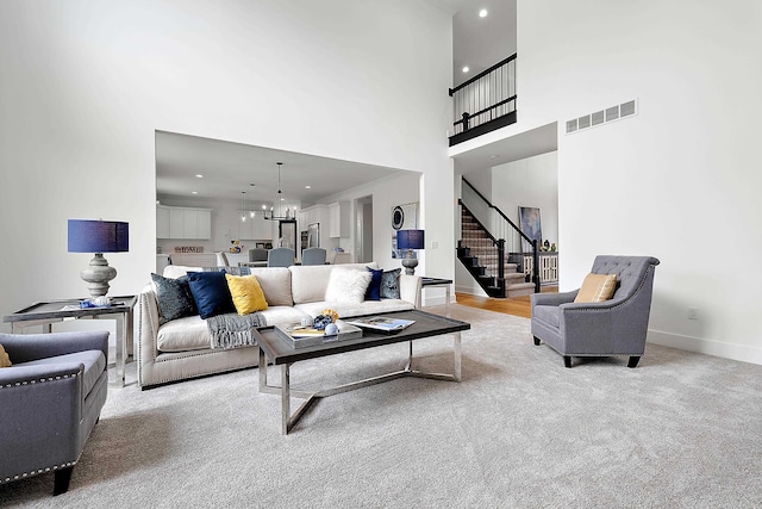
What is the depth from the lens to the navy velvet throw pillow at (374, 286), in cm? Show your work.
Opposite edges: (375, 268), (372, 300)
True span across the view ≈ 37.8 cm
Span in the image = √((375 - 372)² + (300 - 268)²) = 32 px
Focal length ≈ 340 px
Depth = focal length × true span / span in the image = 340 × 37.8 / 32 = 401.6 cm
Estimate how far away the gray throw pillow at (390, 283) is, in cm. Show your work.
Opposite edges: (390, 269), (390, 299)
True span across the view ≈ 35.5 cm
Span in the image = 299 - 269 = 30 px
Depth = focal length × true span / span in the image = 340 × 35.5 / 30 = 402.3 cm
